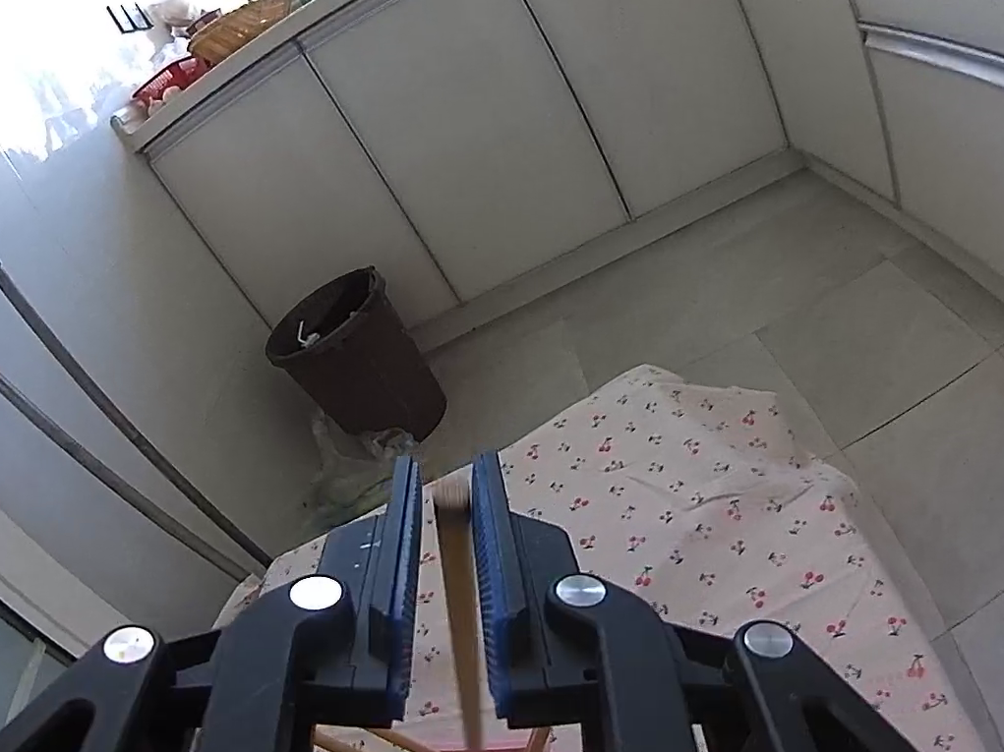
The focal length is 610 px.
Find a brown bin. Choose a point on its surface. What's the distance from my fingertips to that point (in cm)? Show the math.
Where the fingertips would meet: at (450, 494), depth ≈ 12.9 cm
Brown bin: at (348, 349), depth ≈ 100.6 cm
Ahead = object depth − fingertip depth = 100.6 − 12.9 = 87.7 cm
Right of the fingertips ≈ -16.2 cm
Down from the fingertips ≈ 0.0 cm
Straight-line distance = √(ahead² + right² + down²) = √(87.7² + (-16.2)² + 0.0²) = 89.2 cm
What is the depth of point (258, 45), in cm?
98.8
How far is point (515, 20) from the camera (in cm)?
98.8
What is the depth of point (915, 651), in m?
0.245
